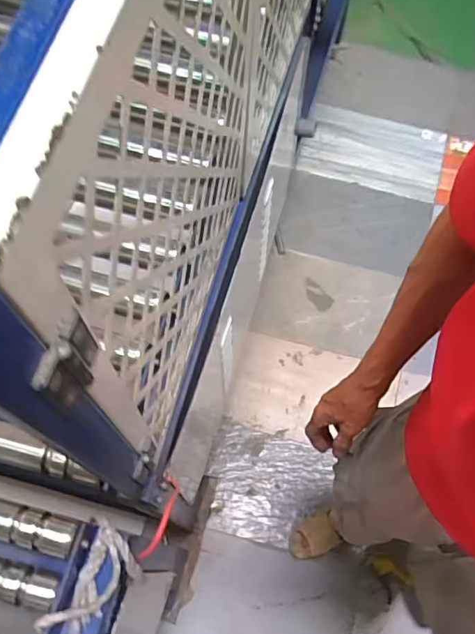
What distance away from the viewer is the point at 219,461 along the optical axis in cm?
136.7

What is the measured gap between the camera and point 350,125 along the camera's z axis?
1.92m

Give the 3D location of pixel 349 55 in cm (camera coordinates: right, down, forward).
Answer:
(41.7, -87.9, 206.9)

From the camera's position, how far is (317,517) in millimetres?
1253

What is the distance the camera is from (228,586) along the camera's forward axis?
3.968ft

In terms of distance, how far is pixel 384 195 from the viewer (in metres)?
1.78

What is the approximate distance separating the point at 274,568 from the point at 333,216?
1092 millimetres

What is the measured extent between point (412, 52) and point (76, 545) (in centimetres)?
225.9

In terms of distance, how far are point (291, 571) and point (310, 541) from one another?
0.10 metres

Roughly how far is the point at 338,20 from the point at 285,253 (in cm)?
88.2

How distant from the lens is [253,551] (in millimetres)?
1247

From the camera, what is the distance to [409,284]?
0.53m

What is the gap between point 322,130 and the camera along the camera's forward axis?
6.187ft

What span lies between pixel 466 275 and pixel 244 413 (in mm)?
1016

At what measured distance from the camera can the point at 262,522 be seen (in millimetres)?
1284

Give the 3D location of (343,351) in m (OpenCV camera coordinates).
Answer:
(0.325, 0.129, 1.531)

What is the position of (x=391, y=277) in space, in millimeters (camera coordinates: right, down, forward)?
(480, -89, 1617)
